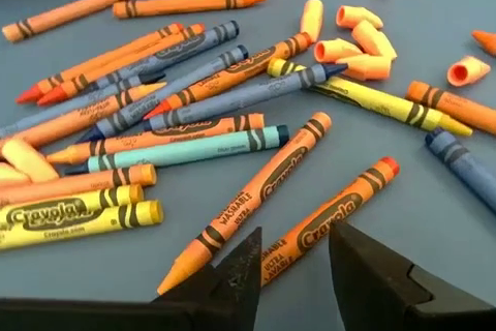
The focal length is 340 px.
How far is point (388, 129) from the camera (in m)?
0.14
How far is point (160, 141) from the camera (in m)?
0.14
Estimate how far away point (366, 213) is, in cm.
11.9
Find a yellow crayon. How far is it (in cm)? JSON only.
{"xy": [41, 229], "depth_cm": 11.7}
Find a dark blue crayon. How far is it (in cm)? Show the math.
Pixel: (126, 118)
Edges: (81, 142), (246, 51)
Size in the image = √((246 − 81)² + (142 − 51)²) = 188 px
Actual size ≈ 8.8 cm
Depth = focal length × actual size ÷ size in the image = 340 × 8.8 ÷ 188 = 15.9 cm
